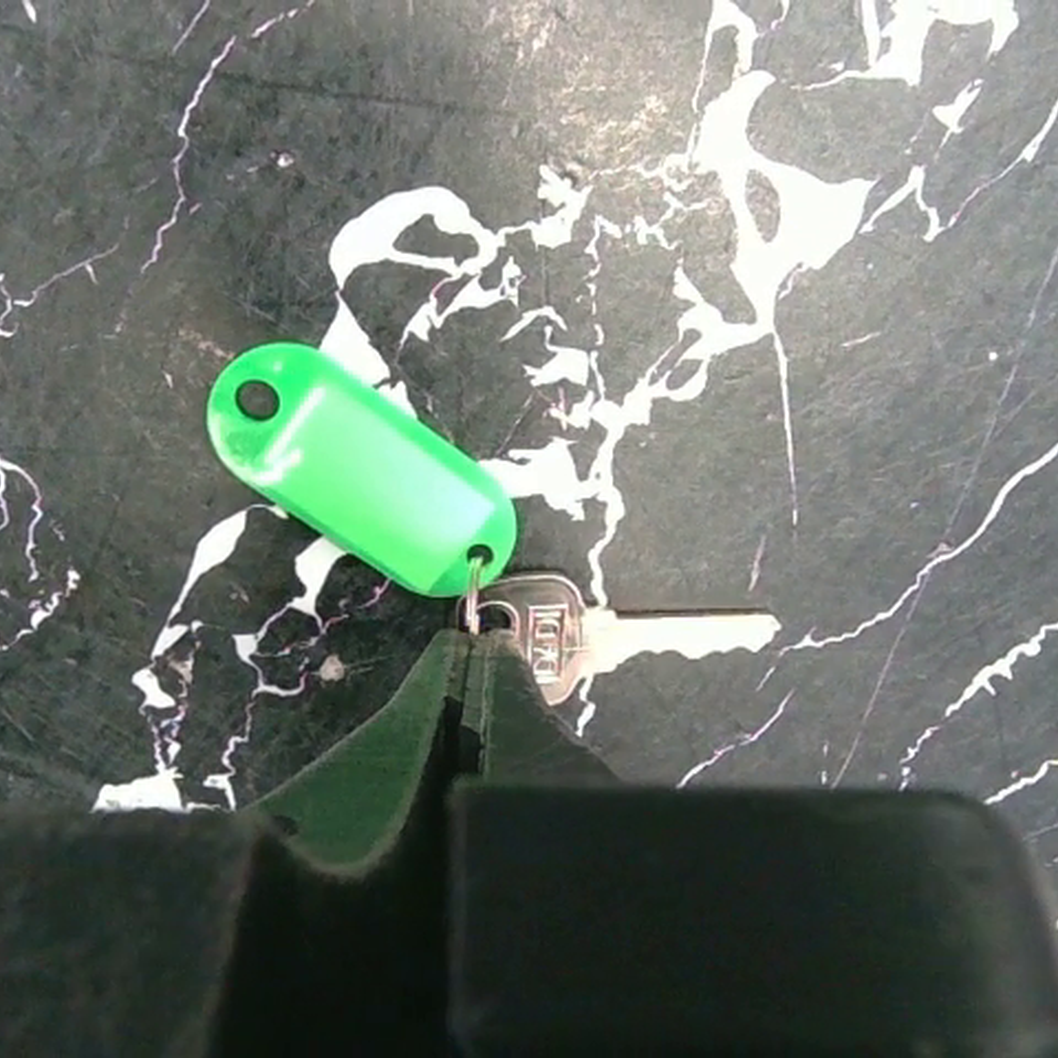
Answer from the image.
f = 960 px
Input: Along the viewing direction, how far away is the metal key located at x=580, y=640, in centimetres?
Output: approx. 15 cm
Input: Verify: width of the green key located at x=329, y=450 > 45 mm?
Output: no
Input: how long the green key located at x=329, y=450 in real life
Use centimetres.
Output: approx. 5 cm
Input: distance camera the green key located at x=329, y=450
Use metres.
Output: approx. 0.13 m
